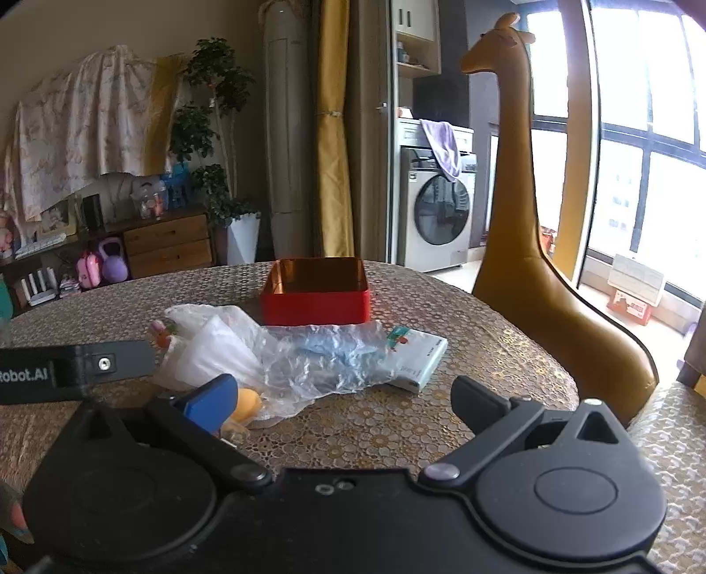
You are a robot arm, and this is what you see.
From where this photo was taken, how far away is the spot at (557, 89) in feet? 5.9 ft.
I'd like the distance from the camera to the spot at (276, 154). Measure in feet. 5.6 ft.
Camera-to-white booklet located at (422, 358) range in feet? 1.4 ft.
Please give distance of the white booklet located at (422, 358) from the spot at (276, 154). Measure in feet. 5.4 ft.
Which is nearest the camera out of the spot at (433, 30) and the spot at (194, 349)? The spot at (194, 349).
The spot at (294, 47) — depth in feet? 4.6 ft.
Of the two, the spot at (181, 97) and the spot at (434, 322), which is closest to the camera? The spot at (434, 322).
